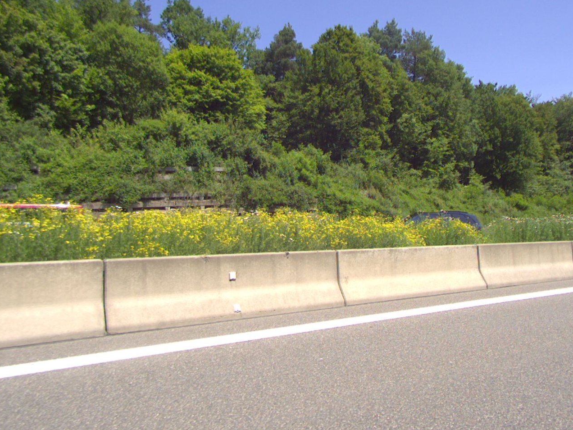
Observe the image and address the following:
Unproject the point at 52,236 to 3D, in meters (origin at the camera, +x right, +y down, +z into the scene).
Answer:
(-2.89, 0.25, 5.43)

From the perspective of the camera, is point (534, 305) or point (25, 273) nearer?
point (25, 273)

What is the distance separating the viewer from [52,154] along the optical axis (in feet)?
85.1

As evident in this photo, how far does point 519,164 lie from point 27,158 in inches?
2165

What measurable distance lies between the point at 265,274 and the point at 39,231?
2997 mm

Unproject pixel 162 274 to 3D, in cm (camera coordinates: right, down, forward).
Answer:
(-159, 74, 568)

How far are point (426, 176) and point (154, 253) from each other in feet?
152

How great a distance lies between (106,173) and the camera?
27.1 m

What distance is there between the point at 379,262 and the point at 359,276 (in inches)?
19.6

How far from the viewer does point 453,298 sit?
7335mm

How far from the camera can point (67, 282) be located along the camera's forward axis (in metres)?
5.03

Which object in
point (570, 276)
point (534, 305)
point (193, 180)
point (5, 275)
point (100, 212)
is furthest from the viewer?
point (193, 180)

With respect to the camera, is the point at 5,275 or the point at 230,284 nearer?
the point at 5,275

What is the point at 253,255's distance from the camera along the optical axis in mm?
6345

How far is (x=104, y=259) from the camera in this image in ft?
17.4

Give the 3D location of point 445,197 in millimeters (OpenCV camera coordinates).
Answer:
(16418, -1740, 46209)

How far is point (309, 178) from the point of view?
35924mm

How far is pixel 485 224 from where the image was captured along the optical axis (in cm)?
1173

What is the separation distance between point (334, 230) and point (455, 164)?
56626mm

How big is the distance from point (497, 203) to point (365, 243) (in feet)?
162

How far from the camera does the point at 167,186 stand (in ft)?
94.2

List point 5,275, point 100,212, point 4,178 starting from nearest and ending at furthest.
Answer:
point 5,275 → point 100,212 → point 4,178

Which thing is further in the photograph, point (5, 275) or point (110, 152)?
point (110, 152)
